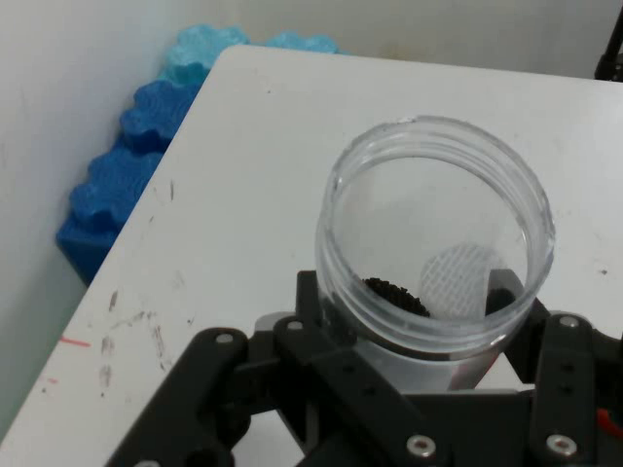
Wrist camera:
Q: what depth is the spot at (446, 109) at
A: 29 inches
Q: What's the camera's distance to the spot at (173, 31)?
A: 37 inches
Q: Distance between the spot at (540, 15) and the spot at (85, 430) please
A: 37 inches
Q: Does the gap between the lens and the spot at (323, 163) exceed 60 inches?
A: no
